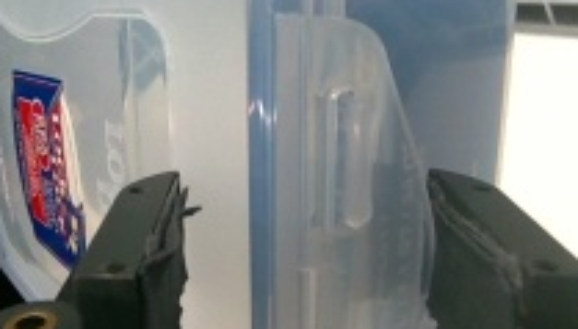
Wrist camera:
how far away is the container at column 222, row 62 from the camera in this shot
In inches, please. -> The depth of the container at column 222, row 62 is 3.7 inches.
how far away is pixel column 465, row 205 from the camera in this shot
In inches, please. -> The depth of pixel column 465, row 205 is 3.5 inches.
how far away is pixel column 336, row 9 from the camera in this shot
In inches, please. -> The depth of pixel column 336, row 9 is 3.3 inches.
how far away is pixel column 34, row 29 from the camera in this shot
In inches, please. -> The depth of pixel column 34, row 29 is 7.5 inches.
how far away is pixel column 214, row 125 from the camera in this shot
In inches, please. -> The depth of pixel column 214, row 125 is 3.9 inches.
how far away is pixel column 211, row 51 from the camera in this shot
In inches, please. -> The depth of pixel column 211, row 51 is 3.7 inches.
